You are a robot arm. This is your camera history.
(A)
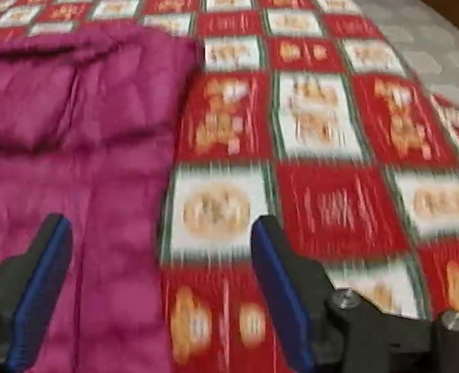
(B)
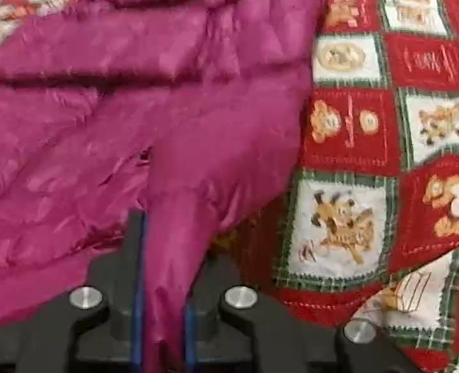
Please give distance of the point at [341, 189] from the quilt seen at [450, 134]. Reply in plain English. The distance from the point at [341, 189] to the quilt seen at [450, 134] is 9.8cm.
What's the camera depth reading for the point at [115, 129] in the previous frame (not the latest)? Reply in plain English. The image puts the point at [115, 129] in the previous frame (not the latest) at a depth of 32.5cm.
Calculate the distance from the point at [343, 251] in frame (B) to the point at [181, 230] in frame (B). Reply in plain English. distance from the point at [343, 251] in frame (B) to the point at [181, 230] in frame (B) is roughly 18.6cm
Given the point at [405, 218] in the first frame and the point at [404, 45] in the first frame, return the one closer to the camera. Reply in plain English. Checking the point at [405, 218] in the first frame against the point at [404, 45] in the first frame, the one with less depth is the point at [405, 218] in the first frame.
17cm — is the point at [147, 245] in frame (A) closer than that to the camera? No
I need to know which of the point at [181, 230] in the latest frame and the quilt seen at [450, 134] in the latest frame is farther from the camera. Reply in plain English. When the point at [181, 230] in the latest frame and the quilt seen at [450, 134] in the latest frame are compared by camera distance, the farther is the quilt seen at [450, 134] in the latest frame.
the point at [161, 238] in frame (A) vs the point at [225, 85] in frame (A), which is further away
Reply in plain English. Between the point at [161, 238] in frame (A) and the point at [225, 85] in frame (A), the object deeper in the scene is the point at [225, 85] in frame (A).
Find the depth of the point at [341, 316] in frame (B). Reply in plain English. The camera sees the point at [341, 316] in frame (B) at a depth of 23.5cm.
